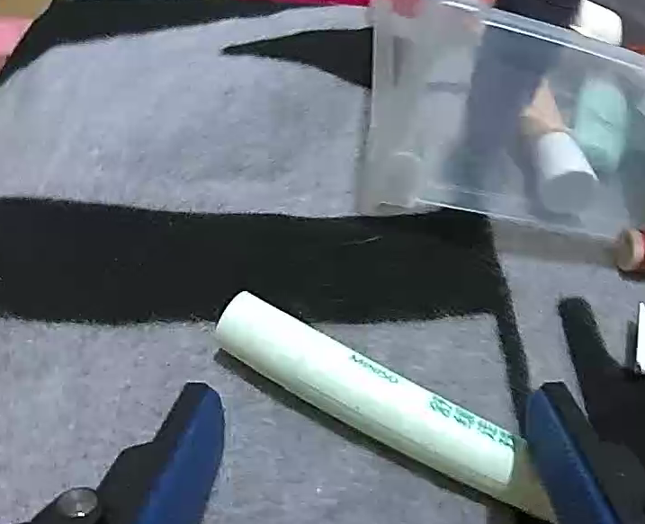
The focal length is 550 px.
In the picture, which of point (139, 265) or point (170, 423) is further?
point (139, 265)

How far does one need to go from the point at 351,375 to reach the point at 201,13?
195 mm

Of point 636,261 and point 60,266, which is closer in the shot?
point 60,266

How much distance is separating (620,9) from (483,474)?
0.265 meters

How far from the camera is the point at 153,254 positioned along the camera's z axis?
14.7 centimetres

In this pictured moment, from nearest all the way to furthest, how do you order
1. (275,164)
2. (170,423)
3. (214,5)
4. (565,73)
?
(170,423), (565,73), (275,164), (214,5)

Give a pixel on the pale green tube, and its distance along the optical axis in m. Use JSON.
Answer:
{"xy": [367, 391], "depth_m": 0.121}

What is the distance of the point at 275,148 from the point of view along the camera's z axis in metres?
0.180

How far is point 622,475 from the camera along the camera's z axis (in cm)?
7.8

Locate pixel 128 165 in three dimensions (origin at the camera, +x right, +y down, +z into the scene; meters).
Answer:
(-0.061, -0.030, 0.164)

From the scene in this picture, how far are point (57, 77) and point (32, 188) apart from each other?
6.9cm

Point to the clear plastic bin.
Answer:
[637, 121]

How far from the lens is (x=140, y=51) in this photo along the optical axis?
8.13 inches

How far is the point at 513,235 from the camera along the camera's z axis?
177 mm

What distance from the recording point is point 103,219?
0.493ft

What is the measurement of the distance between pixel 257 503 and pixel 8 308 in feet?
0.263

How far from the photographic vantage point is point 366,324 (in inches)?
5.76

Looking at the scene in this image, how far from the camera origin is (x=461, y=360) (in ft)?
0.472

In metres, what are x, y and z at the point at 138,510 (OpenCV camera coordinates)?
(-0.029, 0.038, 0.076)
